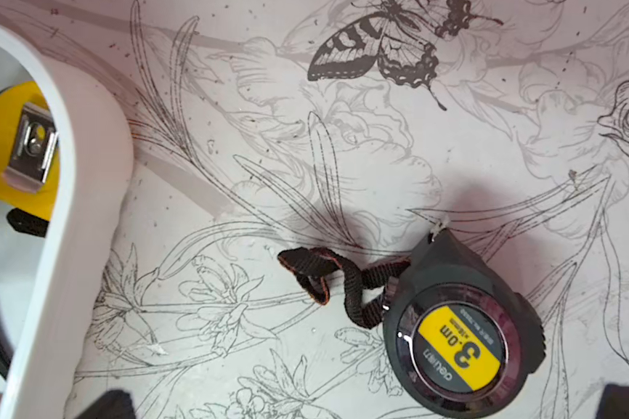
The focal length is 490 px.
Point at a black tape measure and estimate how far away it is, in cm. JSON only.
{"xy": [463, 331], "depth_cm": 19.4}
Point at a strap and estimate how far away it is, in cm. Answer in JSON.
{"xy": [309, 264], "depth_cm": 20.9}
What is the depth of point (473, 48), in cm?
22.8
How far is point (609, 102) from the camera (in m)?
0.225
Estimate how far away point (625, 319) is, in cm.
22.6
